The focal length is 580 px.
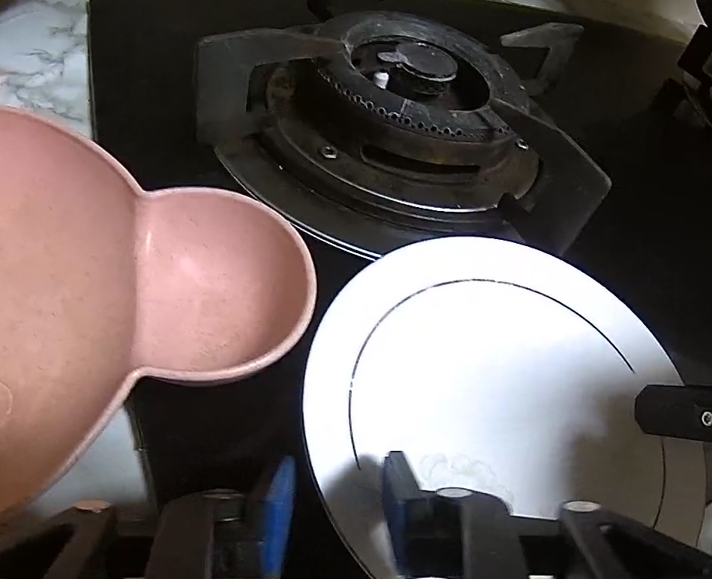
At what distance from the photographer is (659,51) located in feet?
1.724

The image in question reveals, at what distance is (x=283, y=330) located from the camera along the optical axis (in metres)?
0.172

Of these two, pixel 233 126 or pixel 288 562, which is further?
pixel 233 126

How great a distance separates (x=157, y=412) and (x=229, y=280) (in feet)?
0.164

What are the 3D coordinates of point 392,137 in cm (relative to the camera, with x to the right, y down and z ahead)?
(1.6, -6.5, 24.3)

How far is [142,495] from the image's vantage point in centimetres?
16.5

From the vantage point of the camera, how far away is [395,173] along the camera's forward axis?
0.851 feet

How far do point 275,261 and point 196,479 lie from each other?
0.074m

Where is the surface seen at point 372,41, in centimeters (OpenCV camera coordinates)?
(0.9, -12.4, 27.3)

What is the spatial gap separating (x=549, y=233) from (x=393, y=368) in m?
0.096

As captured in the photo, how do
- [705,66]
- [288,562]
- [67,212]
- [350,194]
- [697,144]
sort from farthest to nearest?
[705,66]
[697,144]
[350,194]
[67,212]
[288,562]

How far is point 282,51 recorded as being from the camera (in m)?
0.227

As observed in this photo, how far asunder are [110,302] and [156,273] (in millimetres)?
19

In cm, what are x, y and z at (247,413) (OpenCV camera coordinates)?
(-3.5, 4.1, 18.6)

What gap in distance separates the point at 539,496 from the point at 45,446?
0.156m

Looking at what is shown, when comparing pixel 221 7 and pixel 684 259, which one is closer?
pixel 684 259

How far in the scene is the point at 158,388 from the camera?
18.4 centimetres

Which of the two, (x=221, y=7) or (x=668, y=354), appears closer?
(x=668, y=354)

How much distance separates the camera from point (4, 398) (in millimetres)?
163

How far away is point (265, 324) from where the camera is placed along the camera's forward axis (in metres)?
0.181

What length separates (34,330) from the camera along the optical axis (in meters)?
0.180

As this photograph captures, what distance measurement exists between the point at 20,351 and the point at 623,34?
596 mm

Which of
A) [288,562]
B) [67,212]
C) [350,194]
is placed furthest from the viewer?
[350,194]
